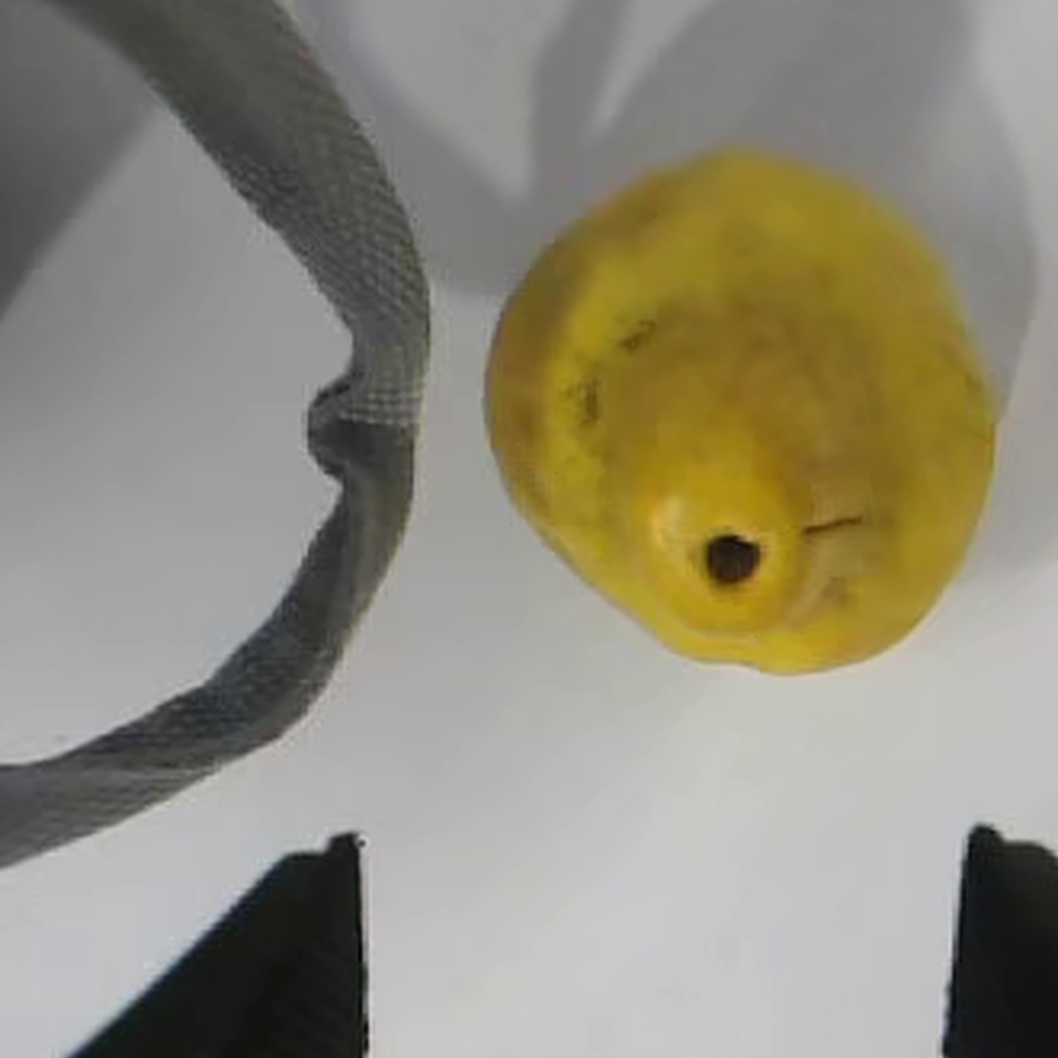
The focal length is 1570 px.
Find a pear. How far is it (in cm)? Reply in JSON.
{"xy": [745, 405], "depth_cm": 18.3}
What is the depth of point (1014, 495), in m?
0.26
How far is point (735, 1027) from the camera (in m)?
0.27
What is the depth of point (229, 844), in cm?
28.7
